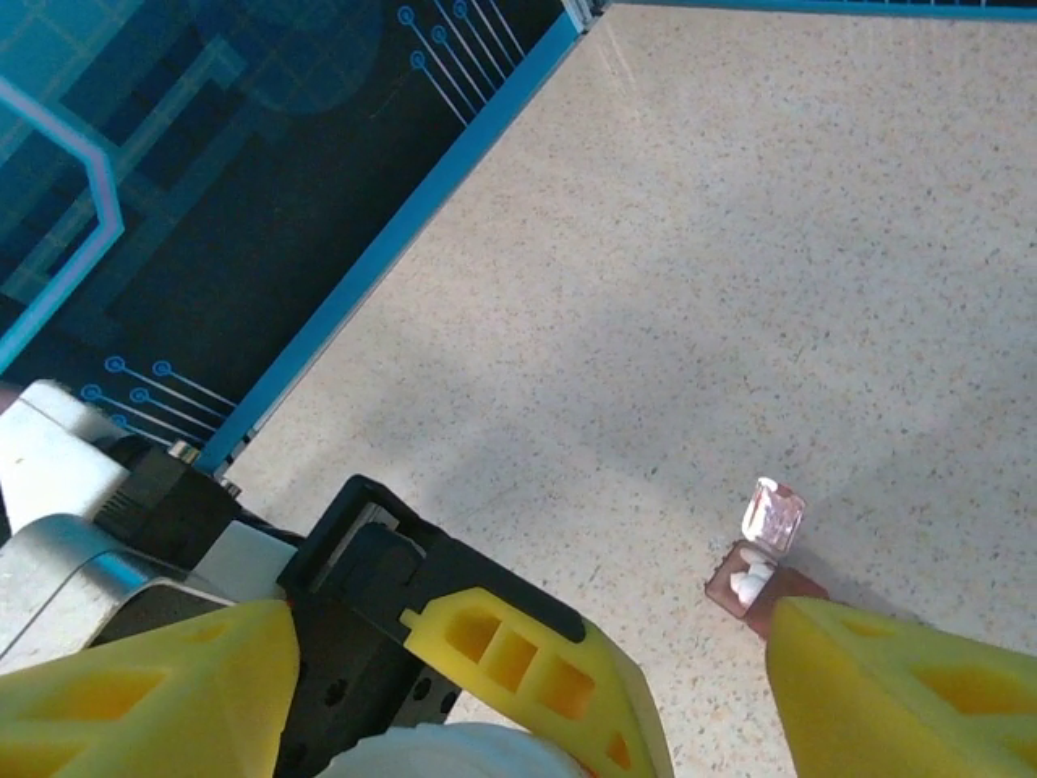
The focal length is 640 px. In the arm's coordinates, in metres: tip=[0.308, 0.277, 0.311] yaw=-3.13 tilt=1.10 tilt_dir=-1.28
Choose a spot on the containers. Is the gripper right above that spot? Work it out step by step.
Containers: pixel (762, 592)
Where the gripper would land: (639, 675)
Error right in the image ≈ -0.006 m (measured parallel to the ground, though from here the point appears right of the landing spot)
Error up in the image ≈ 0.073 m
Image right, in the arm's axes = (cos(yaw), sin(yaw)) = (cos(-3.13), sin(-3.13)) = (-1.000, -0.012)
Image up, in the arm's axes = (-sin(yaw), cos(yaw)) = (0.012, -1.000)
Move = error right × image right + error up × image up = -0.006 × (-1.000, -0.012) + 0.073 × (0.012, -1.000) = (0.007, -0.073) m
Target = tip + move = (0.308, 0.277) + (0.007, -0.073) = (0.315, 0.204) m
Length of the move = √(0.007² + (-0.073)²) = 0.073 m
Lined up (within 0.02 m)? 0.073 ≥ 0.02, so no
